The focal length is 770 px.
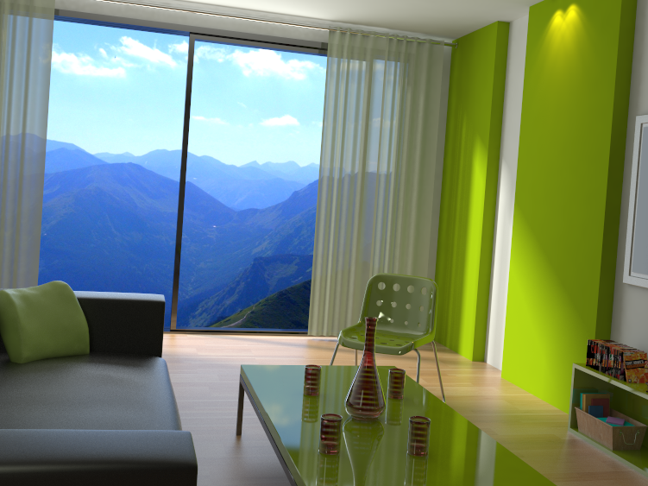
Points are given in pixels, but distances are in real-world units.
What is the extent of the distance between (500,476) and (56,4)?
16.4ft

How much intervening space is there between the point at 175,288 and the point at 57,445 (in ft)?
15.1

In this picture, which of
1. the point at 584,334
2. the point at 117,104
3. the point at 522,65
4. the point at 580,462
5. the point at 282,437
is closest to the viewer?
the point at 282,437

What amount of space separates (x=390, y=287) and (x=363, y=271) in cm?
180

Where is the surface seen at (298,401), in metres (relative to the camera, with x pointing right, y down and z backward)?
(-0.10, 0.66, -3.24)

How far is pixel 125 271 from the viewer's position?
12179 millimetres

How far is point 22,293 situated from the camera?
360cm

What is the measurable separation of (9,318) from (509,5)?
383 cm

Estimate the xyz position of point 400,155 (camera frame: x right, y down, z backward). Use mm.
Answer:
(658, -746, -6506)

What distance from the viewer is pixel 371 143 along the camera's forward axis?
641 cm

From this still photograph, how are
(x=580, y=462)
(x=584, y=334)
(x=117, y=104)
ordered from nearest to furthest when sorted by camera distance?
(x=580, y=462)
(x=584, y=334)
(x=117, y=104)

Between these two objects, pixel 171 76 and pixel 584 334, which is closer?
pixel 584 334

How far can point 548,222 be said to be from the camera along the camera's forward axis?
491cm

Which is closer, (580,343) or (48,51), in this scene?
(580,343)

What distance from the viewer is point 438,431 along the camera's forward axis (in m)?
2.95

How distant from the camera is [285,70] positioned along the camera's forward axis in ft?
40.6

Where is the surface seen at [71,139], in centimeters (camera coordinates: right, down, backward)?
(-383, -157, -1171)

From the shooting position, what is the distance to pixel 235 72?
40.4 feet

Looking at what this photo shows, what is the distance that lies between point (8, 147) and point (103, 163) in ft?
20.6

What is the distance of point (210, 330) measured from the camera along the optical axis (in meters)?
6.38

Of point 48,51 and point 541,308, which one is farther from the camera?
point 48,51

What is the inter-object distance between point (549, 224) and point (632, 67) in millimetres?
1123

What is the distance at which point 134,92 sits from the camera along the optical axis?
39.3 feet
